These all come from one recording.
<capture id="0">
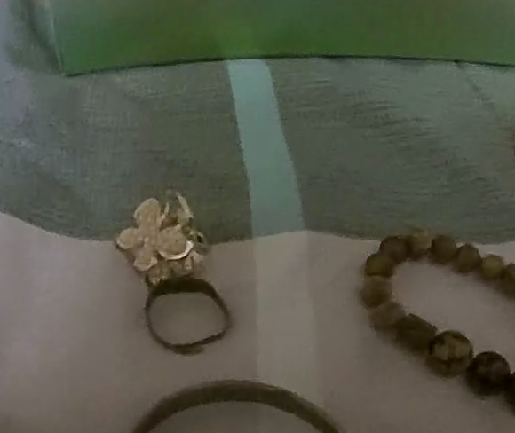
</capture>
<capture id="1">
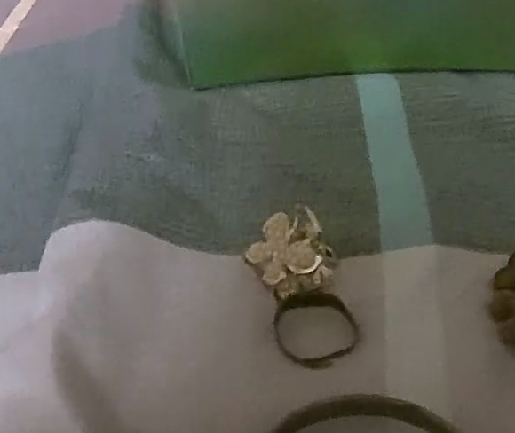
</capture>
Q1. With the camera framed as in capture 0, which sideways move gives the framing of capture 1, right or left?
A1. Left

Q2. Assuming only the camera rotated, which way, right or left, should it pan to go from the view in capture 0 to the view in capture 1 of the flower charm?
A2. Left

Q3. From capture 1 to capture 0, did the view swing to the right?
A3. Yes

